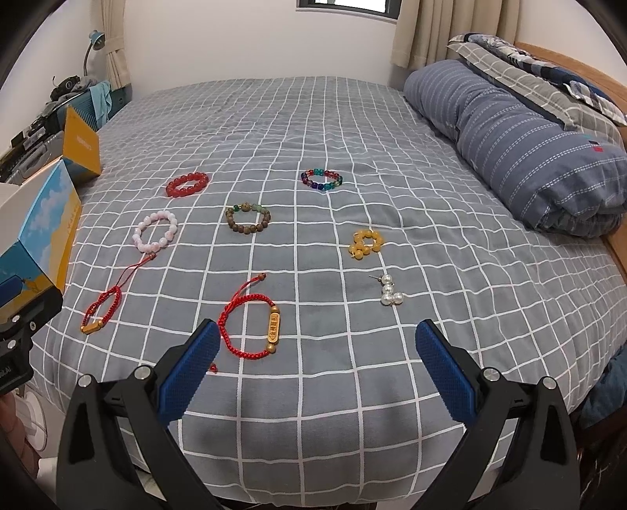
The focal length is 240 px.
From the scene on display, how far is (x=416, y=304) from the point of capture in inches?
9.21

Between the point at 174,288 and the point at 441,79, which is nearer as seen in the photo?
the point at 174,288

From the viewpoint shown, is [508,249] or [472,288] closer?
[472,288]

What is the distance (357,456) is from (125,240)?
36.8cm

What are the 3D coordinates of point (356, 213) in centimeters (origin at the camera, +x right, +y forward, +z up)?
(4.8, 32.1, 5.7)

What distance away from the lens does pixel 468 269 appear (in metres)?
0.268

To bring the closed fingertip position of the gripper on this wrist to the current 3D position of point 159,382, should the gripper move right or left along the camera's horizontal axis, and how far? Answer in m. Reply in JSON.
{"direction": "left", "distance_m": 0.055}

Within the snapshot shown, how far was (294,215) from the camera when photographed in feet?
1.018

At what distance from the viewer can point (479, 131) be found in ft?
1.359

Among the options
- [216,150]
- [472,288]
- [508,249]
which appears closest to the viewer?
[472,288]

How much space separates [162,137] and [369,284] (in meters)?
0.717

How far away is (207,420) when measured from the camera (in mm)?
141

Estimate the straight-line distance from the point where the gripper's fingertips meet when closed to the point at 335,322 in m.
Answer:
0.095

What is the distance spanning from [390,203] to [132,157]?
2.098 ft

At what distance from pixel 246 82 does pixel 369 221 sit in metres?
1.027

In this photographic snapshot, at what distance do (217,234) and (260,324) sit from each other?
13.2cm

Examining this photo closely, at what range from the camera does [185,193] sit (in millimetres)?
332

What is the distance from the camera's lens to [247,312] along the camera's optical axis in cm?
21.3

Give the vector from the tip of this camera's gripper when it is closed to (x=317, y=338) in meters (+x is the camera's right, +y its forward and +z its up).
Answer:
(-0.004, 0.077, -0.037)

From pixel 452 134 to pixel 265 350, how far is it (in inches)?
30.25

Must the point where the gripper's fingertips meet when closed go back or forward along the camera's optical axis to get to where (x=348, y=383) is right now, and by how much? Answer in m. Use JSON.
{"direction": "forward", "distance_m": 0.047}

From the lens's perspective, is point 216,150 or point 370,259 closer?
point 370,259

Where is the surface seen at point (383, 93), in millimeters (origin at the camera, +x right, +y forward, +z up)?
(280, 862, 711)

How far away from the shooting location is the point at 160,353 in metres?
0.170

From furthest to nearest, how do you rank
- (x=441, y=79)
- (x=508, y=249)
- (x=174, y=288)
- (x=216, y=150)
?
(x=441, y=79), (x=216, y=150), (x=508, y=249), (x=174, y=288)

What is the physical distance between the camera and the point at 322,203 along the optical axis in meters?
0.334

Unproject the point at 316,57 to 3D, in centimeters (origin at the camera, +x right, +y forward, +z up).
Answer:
(-1.8, 85.8, 94.1)
